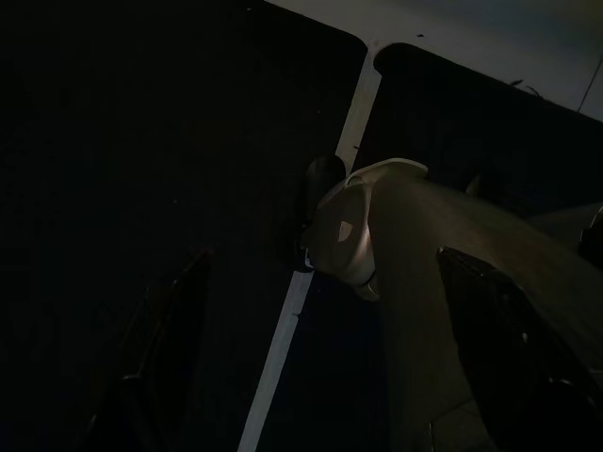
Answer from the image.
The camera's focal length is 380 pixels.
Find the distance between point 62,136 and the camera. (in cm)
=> The depth is 54.4 cm.
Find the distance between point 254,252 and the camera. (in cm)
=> The depth is 61.0 cm.
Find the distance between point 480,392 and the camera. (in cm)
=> The depth is 8.4 cm.
